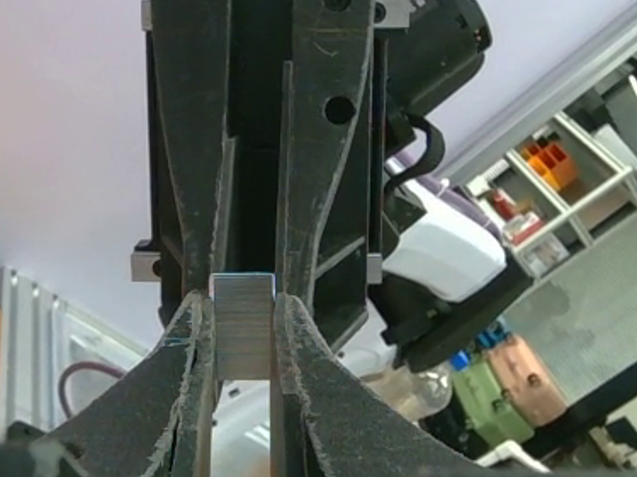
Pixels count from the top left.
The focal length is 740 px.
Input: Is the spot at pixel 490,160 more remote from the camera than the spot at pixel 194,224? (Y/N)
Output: Y
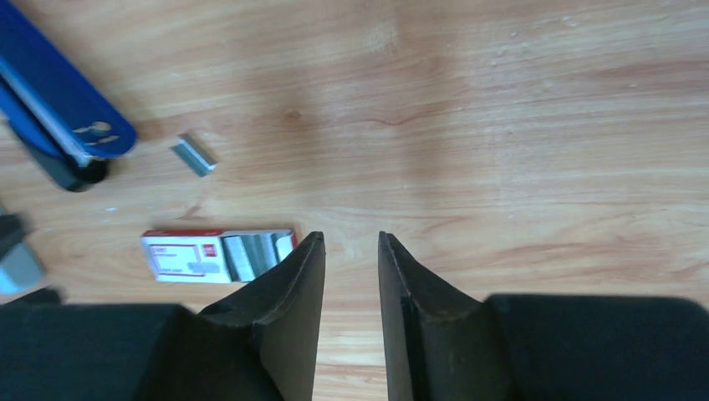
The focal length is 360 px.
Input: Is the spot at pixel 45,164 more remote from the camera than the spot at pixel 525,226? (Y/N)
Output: Y
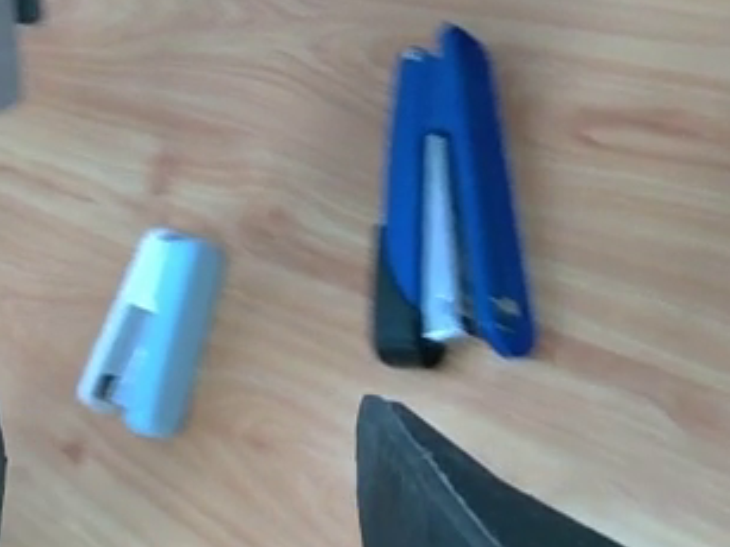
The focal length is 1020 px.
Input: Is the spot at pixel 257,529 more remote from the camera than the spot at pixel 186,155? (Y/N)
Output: N
